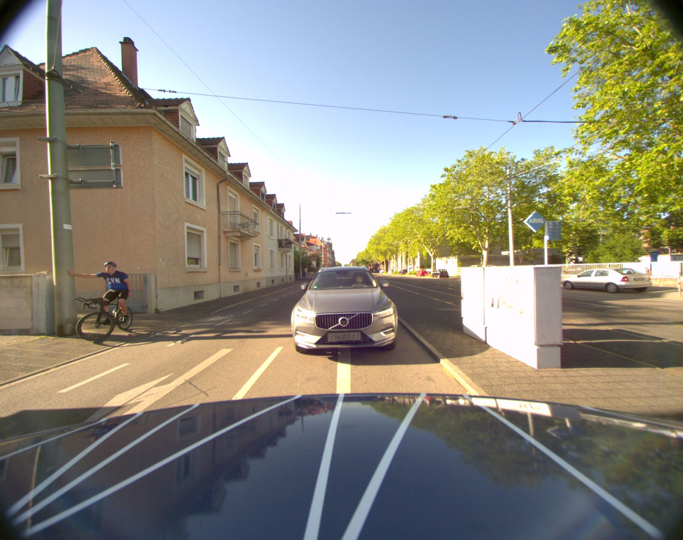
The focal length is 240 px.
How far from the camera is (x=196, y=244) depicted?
1223 centimetres

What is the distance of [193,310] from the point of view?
10424 millimetres

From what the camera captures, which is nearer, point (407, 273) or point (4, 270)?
point (4, 270)

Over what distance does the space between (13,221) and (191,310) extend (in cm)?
712

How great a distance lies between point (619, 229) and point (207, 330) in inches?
2285

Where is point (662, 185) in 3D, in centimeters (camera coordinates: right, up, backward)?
(1748, 459, -1318)

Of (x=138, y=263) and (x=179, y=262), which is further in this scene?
(x=179, y=262)

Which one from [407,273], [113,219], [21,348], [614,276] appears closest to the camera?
[21,348]

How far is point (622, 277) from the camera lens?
1338 centimetres

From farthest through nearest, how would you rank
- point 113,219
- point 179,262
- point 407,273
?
point 407,273, point 179,262, point 113,219

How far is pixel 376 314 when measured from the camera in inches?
156

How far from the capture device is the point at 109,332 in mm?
5910

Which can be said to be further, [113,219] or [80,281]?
[113,219]

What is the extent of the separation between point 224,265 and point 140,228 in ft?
18.3

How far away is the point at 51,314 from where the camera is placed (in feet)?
19.5

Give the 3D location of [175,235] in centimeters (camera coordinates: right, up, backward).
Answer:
(-721, 150, -1050)

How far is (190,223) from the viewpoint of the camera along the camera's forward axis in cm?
1149

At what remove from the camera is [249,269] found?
1835cm

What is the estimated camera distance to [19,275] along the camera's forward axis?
920 cm

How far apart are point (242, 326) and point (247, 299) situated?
23.9 feet

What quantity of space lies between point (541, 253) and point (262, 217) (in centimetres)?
4429

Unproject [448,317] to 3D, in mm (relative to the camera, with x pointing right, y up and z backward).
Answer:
(3323, -1480, -7507)

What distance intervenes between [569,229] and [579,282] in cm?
3607
